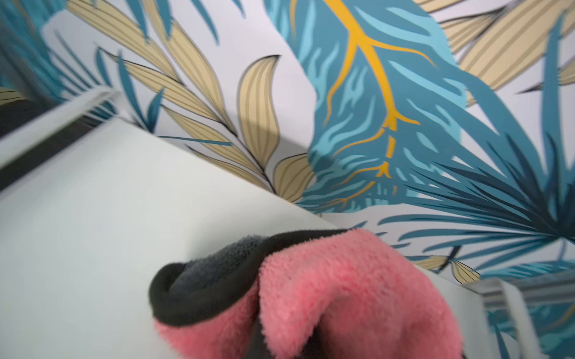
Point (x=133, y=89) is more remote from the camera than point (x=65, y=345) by 31 cm.
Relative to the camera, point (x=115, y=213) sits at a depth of 13 cm.
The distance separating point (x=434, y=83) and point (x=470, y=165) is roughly 14 cm.
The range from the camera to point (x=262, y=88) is 32 cm.
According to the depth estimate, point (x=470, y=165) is 31 cm from the camera.
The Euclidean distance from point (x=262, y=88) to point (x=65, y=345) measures 31 cm.
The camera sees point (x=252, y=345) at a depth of 6 cm.
